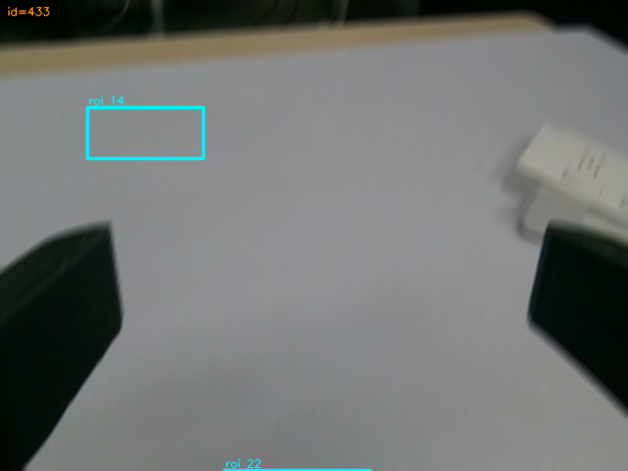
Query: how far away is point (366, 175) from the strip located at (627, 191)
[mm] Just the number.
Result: 205
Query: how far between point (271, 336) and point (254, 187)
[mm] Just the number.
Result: 120
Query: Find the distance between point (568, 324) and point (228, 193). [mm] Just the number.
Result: 250
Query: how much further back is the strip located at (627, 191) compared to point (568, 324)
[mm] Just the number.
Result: 255
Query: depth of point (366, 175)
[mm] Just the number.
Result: 341
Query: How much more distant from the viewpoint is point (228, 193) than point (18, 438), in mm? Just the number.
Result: 245
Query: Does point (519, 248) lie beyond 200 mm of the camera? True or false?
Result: true
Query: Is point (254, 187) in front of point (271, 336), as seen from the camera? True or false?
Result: false
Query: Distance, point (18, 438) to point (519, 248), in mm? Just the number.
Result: 322
